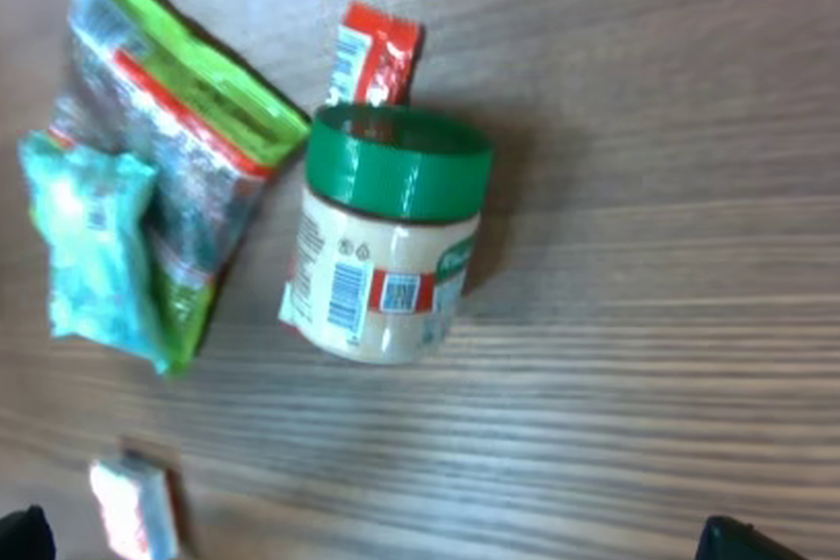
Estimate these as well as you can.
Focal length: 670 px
To give the jar more sideways clearance from the green packet at (x=161, y=99), which way should the jar be slid in the image, left or right? right
Put a dot at the midpoint of the barcode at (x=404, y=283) and the green packet at (x=161, y=99): is the barcode to the dot's left or right? right
